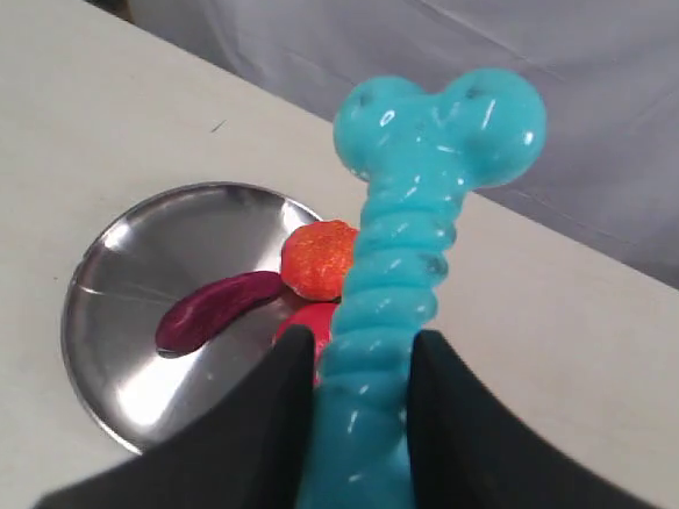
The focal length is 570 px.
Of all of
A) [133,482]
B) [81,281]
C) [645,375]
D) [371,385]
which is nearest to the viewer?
[133,482]

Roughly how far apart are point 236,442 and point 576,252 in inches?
25.17

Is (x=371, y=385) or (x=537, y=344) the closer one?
(x=371, y=385)

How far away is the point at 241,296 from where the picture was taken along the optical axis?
1.684 ft

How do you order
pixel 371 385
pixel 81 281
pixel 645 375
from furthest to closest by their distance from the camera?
pixel 645 375 > pixel 81 281 > pixel 371 385

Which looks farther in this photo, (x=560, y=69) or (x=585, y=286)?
(x=560, y=69)

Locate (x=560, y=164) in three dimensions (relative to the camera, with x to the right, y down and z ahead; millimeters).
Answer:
(423, -172, 1086)

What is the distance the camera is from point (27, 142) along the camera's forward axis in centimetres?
56.1

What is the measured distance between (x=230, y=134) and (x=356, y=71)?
1.821 feet

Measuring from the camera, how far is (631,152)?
100.5 centimetres

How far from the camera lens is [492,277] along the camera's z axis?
24.02 inches

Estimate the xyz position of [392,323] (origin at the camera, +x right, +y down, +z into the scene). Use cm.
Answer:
(1.1, 1.5, 12.3)

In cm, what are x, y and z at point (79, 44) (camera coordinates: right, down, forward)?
(-28.1, -22.7, 62.1)

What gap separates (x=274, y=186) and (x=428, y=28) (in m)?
0.54

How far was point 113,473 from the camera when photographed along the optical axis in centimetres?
6.5

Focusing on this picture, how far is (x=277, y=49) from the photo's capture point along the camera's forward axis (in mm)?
1103

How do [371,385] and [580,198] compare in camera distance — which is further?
[580,198]

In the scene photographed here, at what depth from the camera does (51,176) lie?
1.814ft

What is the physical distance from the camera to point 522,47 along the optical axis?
0.94 m

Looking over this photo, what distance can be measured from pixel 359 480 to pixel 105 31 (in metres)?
0.66

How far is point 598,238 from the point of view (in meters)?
1.21

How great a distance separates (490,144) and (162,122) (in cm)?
52.7

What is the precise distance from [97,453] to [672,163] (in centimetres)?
98.1
